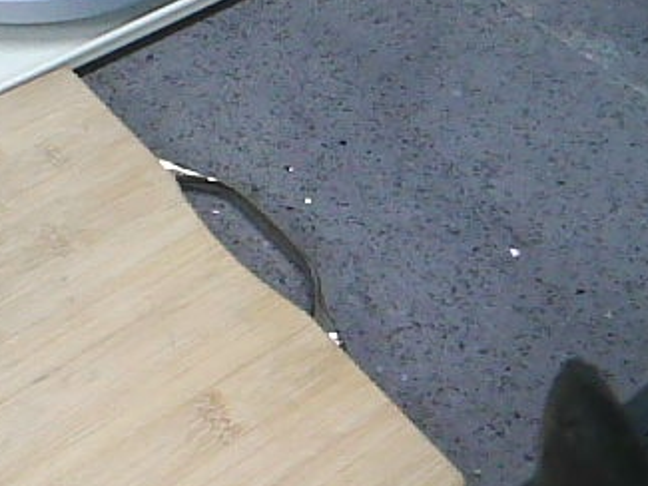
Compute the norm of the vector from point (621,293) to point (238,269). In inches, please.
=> 5.4 inches.
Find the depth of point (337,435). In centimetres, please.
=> 30.3 centimetres.
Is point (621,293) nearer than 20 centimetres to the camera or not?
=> No.
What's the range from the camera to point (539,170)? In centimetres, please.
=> 40.0 centimetres.
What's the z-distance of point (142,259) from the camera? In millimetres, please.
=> 342 millimetres.
